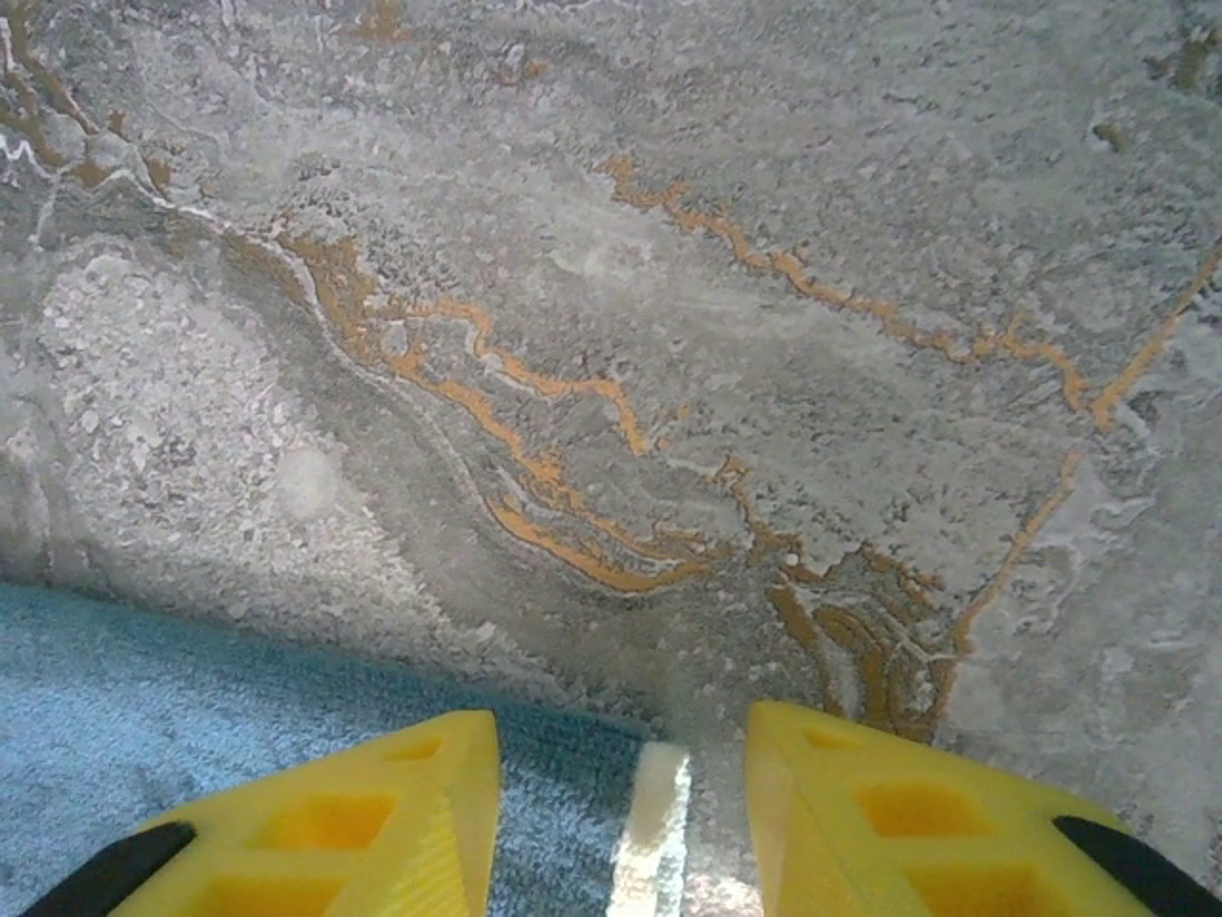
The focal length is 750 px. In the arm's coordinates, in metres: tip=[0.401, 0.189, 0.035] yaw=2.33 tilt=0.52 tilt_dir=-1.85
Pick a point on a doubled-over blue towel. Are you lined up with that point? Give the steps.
Doubled-over blue towel: at (138, 711)
Where the gripper would land: (653, 699)
Error right in the picture ~ -0.084 m
Error up in the picture ~ -0.004 m
Picture right, in the arm's axes = (cos(yaw), sin(yaw)) = (cos(2.33), sin(2.33)) = (-0.688, 0.725)
Picture up, in the arm's axes = (-sin(yaw), cos(yaw)) = (-0.725, -0.688)
Move = error right * picture right + error up * picture up = -0.084 * (-0.688, 0.725) + (-0.004) * (-0.725, -0.688) = (0.061, -0.058) m
New position = tip + move = (0.401, 0.189) + (0.061, -0.058) = (0.462, 0.131) m
Length of the move = sqrt(0.061**2 + (-0.058)**2) = 0.084 m
Lined up (within 0.02 m)? 0.084 >= 0.02, so no
